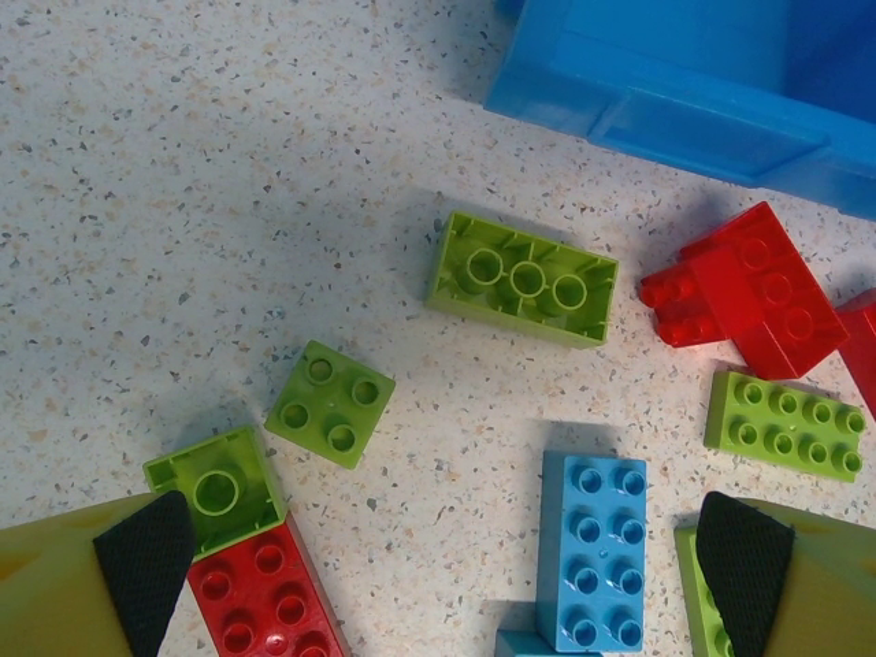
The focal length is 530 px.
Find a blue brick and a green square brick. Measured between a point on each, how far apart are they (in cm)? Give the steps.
Blue brick: pixel (591, 548), depth ~ 18.0 cm
Green square brick: pixel (329, 404), depth ~ 16.8 cm
Difference across the image ~ 10.0 cm
Depth difference = 18.0 - 16.8 = 1.2 cm
Straight-line distance = sqrt(difference across the image**2 + depth difference**2) = sqrt(10.0**2 + 1.2**2) = 10.1 cm
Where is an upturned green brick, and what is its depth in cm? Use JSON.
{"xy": [523, 278], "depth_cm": 19.4}
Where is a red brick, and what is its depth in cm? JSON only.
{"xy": [260, 602], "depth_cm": 15.8}
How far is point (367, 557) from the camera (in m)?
0.18
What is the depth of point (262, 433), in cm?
18.2
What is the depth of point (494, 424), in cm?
19.8
